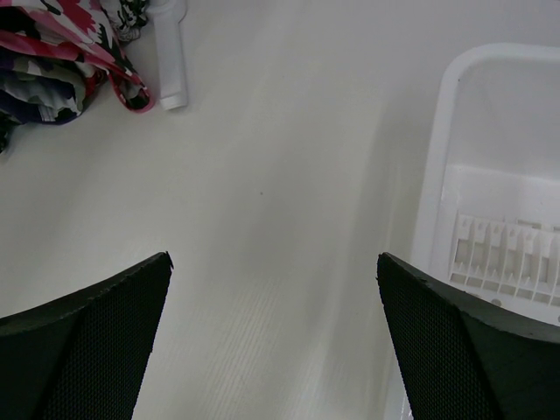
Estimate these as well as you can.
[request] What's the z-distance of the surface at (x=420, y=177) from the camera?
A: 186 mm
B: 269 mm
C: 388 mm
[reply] C: 388 mm
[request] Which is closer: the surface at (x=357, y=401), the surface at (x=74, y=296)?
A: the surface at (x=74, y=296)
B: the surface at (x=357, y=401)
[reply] A: the surface at (x=74, y=296)
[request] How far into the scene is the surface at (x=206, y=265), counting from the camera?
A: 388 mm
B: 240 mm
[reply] A: 388 mm
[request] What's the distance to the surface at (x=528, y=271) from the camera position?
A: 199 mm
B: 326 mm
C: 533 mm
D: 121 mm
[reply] B: 326 mm
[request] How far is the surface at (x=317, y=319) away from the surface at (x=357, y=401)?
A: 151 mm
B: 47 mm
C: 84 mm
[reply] C: 84 mm
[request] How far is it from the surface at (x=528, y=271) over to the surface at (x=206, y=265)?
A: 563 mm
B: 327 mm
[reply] B: 327 mm
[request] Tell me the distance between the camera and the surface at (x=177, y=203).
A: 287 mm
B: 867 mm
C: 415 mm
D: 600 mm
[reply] C: 415 mm
